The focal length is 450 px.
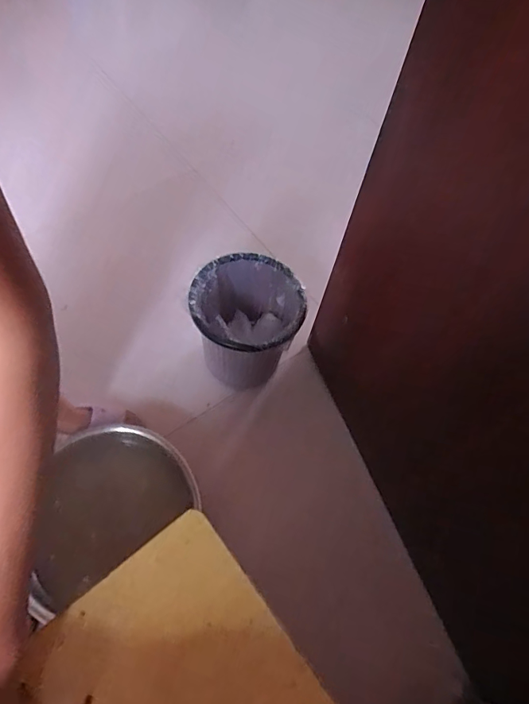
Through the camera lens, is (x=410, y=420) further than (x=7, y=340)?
Yes

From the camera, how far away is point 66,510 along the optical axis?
899 millimetres

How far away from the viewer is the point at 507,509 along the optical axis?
3.021ft

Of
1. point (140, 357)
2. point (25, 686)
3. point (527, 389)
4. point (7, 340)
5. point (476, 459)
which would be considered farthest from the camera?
point (140, 357)

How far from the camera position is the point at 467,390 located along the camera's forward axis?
0.94m

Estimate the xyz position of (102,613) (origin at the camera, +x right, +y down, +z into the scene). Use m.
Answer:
(-0.122, 0.194, 0.341)

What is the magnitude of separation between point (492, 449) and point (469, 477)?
82mm

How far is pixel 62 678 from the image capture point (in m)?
0.32

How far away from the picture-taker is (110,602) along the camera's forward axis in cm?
34.5

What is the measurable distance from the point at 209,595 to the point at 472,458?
764 mm

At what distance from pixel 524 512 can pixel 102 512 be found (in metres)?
0.83

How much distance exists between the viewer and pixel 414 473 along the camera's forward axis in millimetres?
1039

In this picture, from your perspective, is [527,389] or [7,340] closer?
[7,340]

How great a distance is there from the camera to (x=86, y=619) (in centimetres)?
33.8

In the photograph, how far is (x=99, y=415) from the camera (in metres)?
1.05

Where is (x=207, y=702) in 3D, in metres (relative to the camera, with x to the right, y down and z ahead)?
(-0.041, 0.243, 0.327)

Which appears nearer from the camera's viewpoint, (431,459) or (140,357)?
(431,459)

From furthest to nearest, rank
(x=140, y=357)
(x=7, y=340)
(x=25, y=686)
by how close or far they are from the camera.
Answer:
1. (x=140, y=357)
2. (x=25, y=686)
3. (x=7, y=340)

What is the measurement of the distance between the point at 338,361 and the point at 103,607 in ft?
2.82

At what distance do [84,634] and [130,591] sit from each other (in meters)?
0.04

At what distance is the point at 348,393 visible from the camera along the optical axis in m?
1.12

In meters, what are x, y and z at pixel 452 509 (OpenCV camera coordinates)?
(0.394, 0.331, 0.985)

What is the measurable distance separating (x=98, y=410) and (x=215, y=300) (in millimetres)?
383
